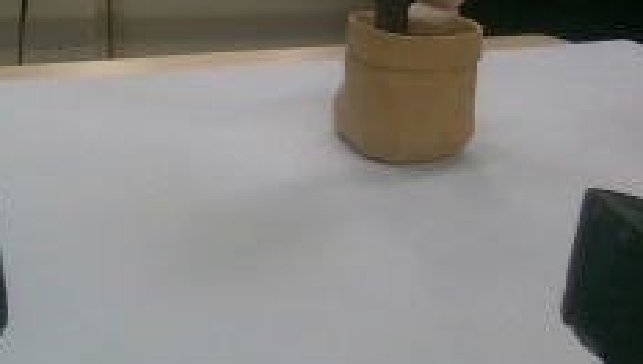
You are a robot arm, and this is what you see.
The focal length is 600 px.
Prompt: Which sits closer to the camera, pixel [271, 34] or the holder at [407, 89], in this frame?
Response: the holder at [407, 89]

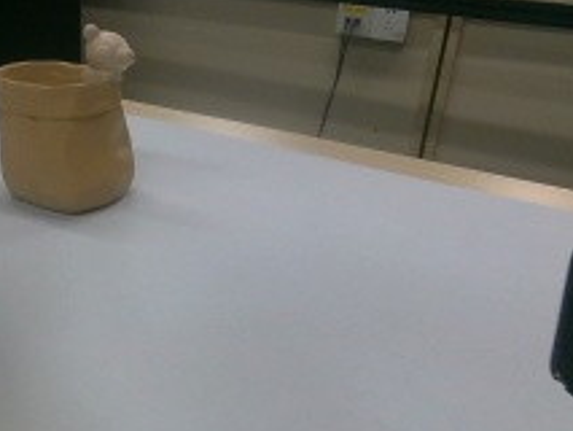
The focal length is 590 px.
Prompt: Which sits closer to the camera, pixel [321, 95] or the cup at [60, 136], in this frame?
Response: the cup at [60, 136]

